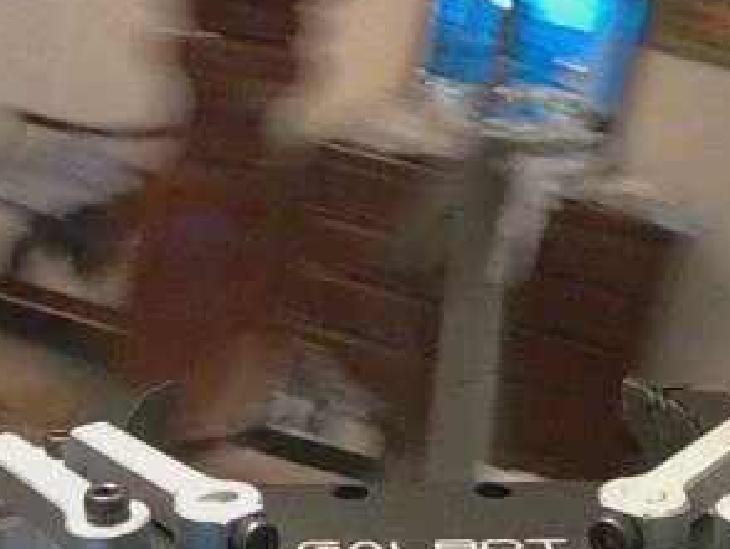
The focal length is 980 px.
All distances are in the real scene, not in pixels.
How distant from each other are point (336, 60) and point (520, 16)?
65.0 cm

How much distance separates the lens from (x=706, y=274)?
3.461 metres

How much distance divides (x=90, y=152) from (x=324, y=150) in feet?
3.168

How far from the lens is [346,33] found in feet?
11.177

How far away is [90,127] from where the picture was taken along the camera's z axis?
362.3cm

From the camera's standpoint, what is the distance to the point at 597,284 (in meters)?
3.000

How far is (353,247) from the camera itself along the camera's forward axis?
3.083 m

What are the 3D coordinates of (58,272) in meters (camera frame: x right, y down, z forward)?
(-0.934, -0.011, 2.978)

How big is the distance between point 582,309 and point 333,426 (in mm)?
837

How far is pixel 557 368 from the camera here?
307.9 centimetres

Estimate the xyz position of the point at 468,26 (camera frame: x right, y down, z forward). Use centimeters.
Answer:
(35.8, -86.3, 333.0)

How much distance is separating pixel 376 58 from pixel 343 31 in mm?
150

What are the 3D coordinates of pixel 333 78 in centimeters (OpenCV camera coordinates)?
(-10.9, -69.7, 341.4)

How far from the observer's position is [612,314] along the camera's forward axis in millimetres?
3016

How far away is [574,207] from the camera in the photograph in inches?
116.66

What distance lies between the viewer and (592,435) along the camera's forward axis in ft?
10.219
